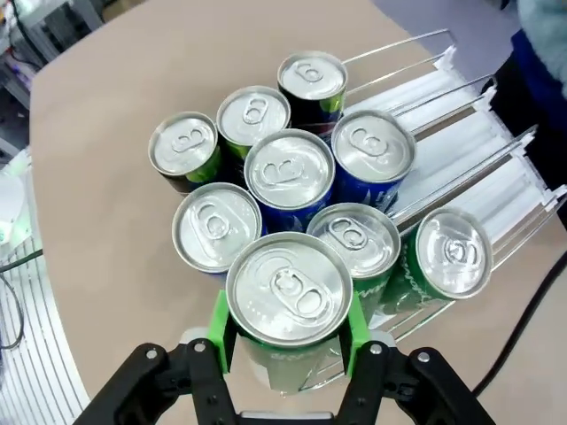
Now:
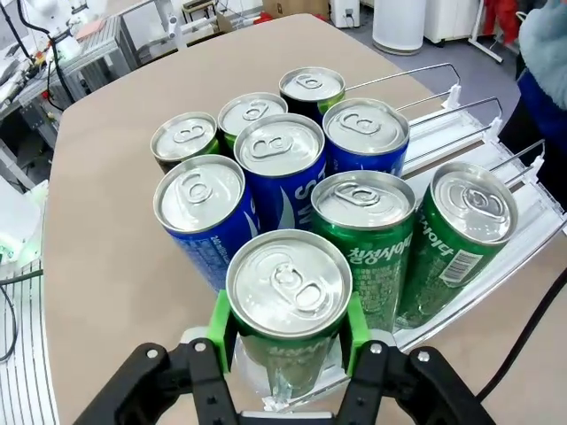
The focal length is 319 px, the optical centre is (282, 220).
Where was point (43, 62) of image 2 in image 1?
[3, 19]
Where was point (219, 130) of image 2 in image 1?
[220, 137]
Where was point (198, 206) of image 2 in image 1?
[218, 244]
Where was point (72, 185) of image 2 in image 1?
[56, 165]
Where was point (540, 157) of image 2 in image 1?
[531, 134]
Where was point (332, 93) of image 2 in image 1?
[335, 89]
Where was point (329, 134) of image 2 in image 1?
[337, 154]
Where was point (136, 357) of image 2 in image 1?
on the gripper
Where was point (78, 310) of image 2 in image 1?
[89, 299]
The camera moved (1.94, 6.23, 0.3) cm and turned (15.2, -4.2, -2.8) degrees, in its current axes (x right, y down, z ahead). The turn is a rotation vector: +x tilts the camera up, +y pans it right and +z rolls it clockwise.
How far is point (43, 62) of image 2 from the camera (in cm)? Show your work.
Same point in image 1: (3, 19)
Lens distortion: too large to triangulate
Depth ≈ 117.1 cm
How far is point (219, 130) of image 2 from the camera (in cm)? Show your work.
Same point in image 1: (220, 137)
Lens distortion: small
Without the rotation = (220, 137) rotated by (-15.2, 4.2, 2.8) degrees = (248, 222)
Shift in y = 222 - 130 = 92 px
Pixels from centre = 222 - 220 = 2 px
Depth = (focal length * move down - pixels from centre * move ahead) / shift = (319 * 6.23 - 2 * 0.3) / 92 = (1987.37 - 0.6) / 92 = 1986.77 / 92 = 21.6 cm
